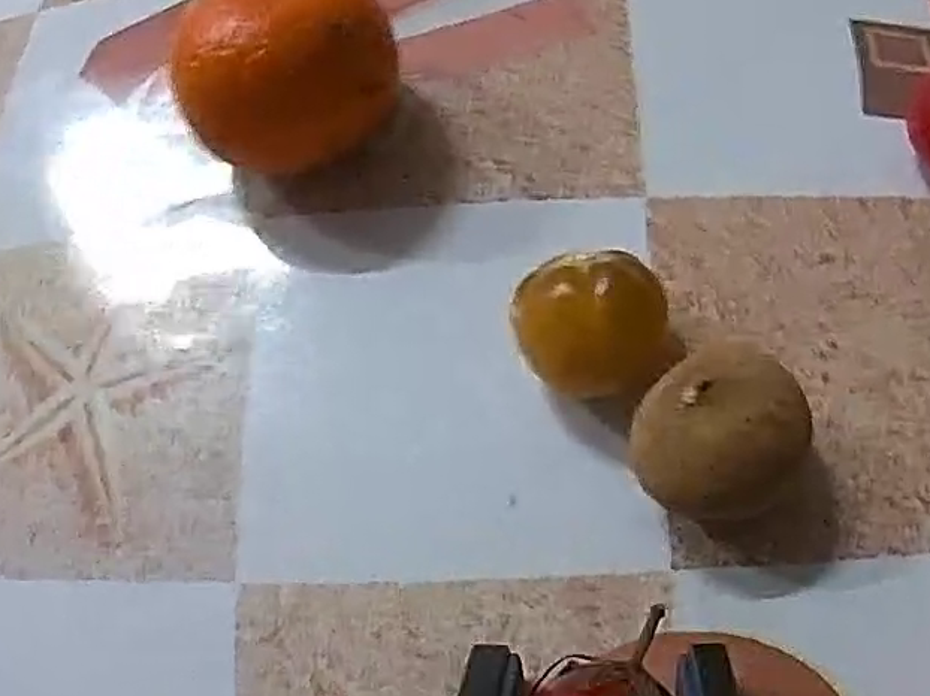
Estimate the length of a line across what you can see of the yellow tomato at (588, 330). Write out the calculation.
Actual size ≈ 2.2 cm
Edge pixels: (538, 379), (651, 270)
Apparent size = √((651 − 538)² + (379 − 270)²) = 157 px
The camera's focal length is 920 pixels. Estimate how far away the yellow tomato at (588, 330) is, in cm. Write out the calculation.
Distance = focal length × actual size / apparent size = 920 × 2.2 / 157 = 12.9 cm
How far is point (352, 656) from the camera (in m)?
0.13
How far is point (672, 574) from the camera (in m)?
0.13
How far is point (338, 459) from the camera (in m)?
0.14
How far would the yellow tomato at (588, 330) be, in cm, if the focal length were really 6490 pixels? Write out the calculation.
Distance = focal length × actual size / apparent size = 6490 × 2.2 / 157 = 90.9 cm
